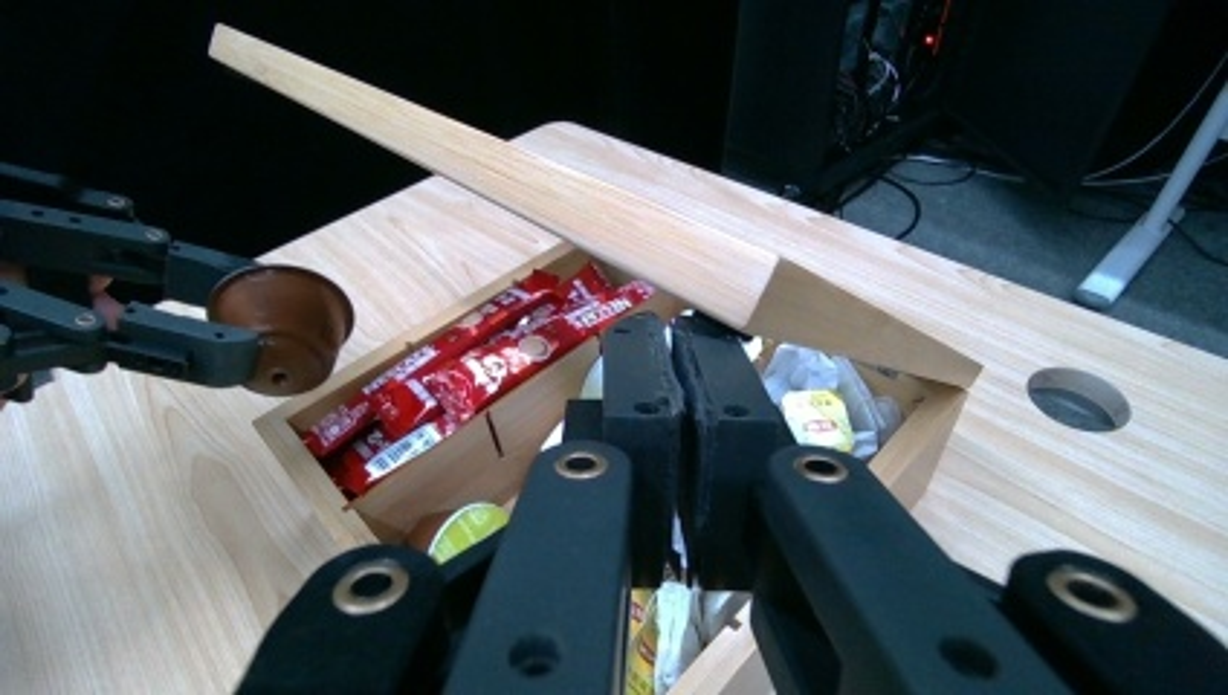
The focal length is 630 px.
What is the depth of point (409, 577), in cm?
5.6
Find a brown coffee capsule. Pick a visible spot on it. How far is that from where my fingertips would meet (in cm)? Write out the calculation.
Where the fingertips would meet: at (662, 384), depth: about 11.2 cm
Brown coffee capsule: at (279, 299), depth: about 23.5 cm
Ahead = object depth - fingertip depth = 23.5 - 11.2 = 12.3 cm
Right of the fingertips: about -13.4 cm
Down from the fingertips: about -2.4 cm
Distance = sqrt(ahead^2 + right^2 + down^2) = sqrt(12.3^2 + (-13.4)^2 + (-2.4)^2) = 18.3 cm
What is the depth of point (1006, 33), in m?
1.518
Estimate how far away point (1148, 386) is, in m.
0.356
